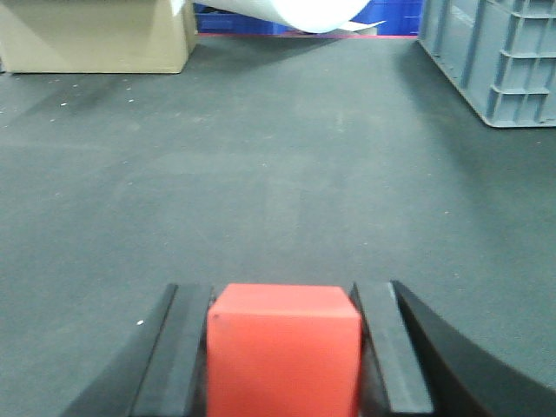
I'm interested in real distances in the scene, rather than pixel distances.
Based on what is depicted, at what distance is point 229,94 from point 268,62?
219 millimetres

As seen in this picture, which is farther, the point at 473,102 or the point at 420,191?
the point at 473,102

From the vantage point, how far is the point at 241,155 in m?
0.746

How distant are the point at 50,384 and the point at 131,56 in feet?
2.748

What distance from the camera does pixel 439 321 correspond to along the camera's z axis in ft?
0.299

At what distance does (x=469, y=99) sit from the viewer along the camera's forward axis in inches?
32.84

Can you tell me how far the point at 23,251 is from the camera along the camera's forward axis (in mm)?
565

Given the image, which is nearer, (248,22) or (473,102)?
(473,102)

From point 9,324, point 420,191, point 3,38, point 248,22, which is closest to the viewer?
point 9,324

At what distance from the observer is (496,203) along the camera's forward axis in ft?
1.986

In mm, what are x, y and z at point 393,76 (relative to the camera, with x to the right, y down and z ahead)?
(274, -279, 1015)

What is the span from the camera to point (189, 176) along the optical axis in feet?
2.292

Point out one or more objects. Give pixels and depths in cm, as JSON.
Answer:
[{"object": "dark grey mat", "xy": [287, 174], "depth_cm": 69.0}, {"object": "magnetic block", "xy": [284, 356], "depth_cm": 9.0}]

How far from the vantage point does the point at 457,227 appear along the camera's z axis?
56.7 cm

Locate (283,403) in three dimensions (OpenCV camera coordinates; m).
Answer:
(0.001, 0.044, 0.092)

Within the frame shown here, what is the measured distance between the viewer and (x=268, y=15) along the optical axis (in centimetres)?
105.6

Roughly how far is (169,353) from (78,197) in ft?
2.125

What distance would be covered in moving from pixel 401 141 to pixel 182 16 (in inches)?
28.83
